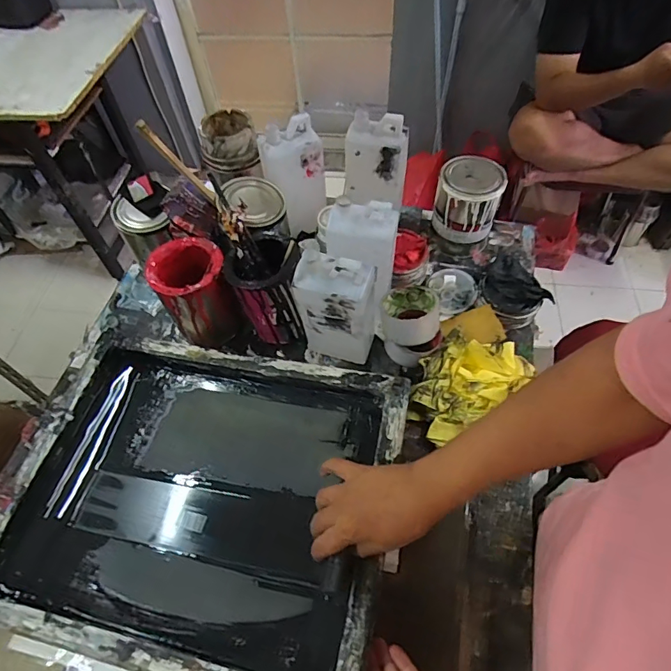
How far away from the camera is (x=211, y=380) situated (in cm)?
70.8

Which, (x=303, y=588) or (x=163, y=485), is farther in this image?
(x=163, y=485)

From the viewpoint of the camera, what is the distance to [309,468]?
0.609 metres

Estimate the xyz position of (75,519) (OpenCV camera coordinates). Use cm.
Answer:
(-35.1, 24.9, 60.4)

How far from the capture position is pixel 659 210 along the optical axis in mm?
1763

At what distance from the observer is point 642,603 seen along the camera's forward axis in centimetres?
26.6

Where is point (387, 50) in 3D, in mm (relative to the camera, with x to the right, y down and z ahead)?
(215, -1177, 1851)

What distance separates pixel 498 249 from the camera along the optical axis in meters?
0.842

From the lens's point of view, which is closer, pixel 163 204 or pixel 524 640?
pixel 524 640

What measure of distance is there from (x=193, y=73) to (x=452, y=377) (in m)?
2.200

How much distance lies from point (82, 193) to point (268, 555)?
5.835 feet

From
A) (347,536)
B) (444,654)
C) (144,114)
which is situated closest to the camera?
(347,536)

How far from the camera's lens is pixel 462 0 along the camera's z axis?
1.626 meters

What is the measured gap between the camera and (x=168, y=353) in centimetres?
69.5

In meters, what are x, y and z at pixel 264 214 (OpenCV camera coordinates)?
(-0.109, -0.185, 0.684)

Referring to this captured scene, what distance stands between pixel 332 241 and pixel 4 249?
2.233 meters

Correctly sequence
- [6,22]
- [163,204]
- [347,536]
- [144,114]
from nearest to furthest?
[347,536] < [163,204] < [6,22] < [144,114]

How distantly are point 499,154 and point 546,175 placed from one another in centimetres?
38.3

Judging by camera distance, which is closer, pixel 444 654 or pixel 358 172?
pixel 444 654

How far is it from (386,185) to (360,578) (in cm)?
58.8

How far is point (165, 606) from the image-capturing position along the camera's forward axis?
0.540m

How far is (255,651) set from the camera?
19.84 inches

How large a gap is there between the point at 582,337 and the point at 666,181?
2.691 feet
